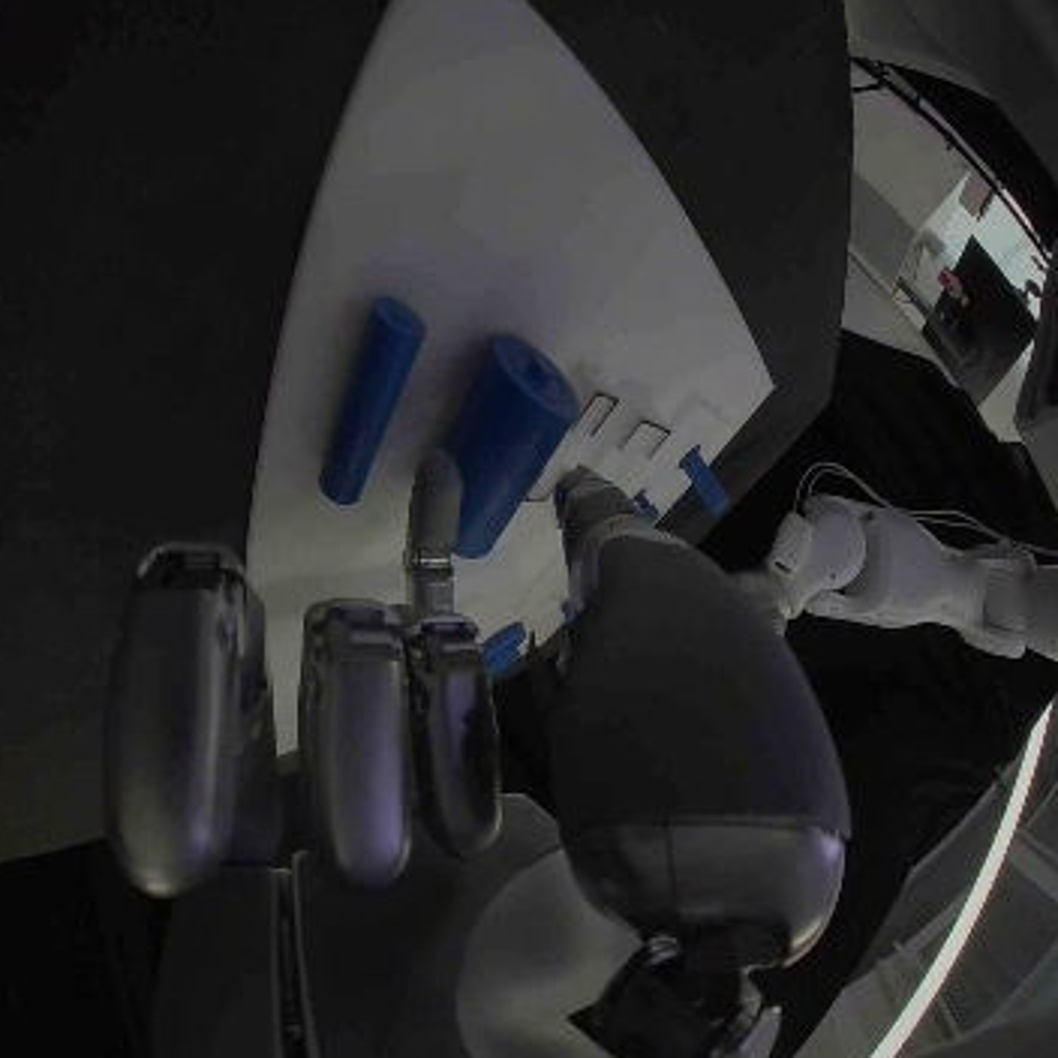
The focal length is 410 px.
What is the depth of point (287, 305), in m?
0.081
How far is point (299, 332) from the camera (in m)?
0.085
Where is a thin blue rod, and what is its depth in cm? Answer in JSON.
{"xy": [374, 392], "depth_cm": 9.3}
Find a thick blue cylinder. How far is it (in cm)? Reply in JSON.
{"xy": [509, 440], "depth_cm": 11.5}
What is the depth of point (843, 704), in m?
0.854
